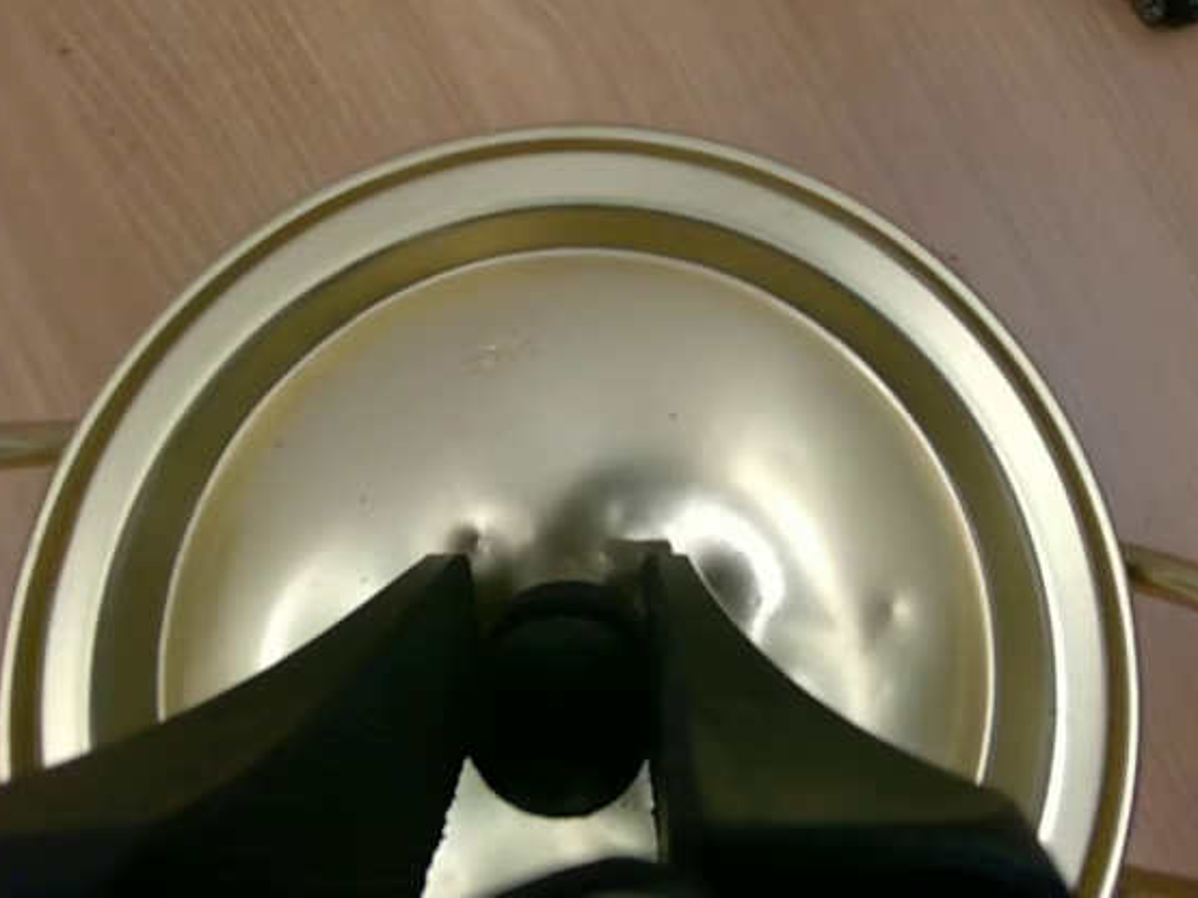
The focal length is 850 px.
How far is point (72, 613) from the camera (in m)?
0.132
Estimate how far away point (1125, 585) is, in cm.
13.3
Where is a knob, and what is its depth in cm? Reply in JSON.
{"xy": [563, 704], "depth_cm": 11.1}
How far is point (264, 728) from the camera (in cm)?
7.1
